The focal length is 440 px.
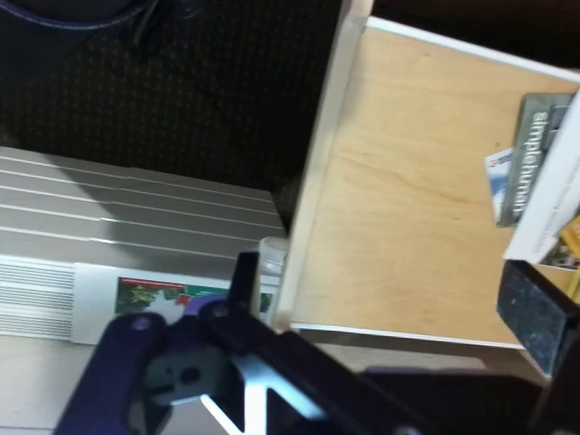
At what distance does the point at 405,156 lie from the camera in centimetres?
47.3

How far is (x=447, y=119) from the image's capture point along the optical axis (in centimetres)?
46.3

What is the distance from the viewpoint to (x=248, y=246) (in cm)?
74.3

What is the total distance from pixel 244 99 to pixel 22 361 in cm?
75.1

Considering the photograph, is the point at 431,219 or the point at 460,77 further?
the point at 431,219

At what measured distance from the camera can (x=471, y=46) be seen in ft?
1.43

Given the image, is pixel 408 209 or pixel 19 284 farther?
pixel 19 284

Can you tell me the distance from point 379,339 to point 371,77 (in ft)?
1.13

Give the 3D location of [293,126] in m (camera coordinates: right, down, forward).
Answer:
(0.009, -0.236, 1.148)

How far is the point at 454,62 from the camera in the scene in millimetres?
440

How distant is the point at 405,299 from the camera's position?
0.54 m

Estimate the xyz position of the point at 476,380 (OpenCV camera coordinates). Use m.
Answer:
(0.040, 0.035, 0.095)

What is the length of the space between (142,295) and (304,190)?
11.92 inches

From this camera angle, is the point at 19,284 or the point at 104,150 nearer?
the point at 19,284

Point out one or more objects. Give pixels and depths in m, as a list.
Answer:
- radiator [67,205]: 0.740 m

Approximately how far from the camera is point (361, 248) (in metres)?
0.51

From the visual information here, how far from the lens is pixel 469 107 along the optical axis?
18.14 inches

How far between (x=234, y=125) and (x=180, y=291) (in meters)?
0.60
